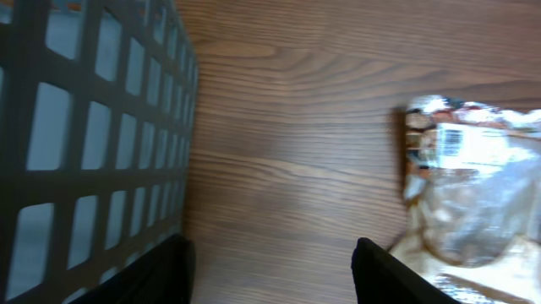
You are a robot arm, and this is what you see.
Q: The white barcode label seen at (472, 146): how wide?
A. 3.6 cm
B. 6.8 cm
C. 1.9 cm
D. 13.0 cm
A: A. 3.6 cm
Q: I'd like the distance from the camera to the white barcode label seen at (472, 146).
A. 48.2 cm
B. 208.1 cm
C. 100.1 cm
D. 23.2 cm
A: D. 23.2 cm
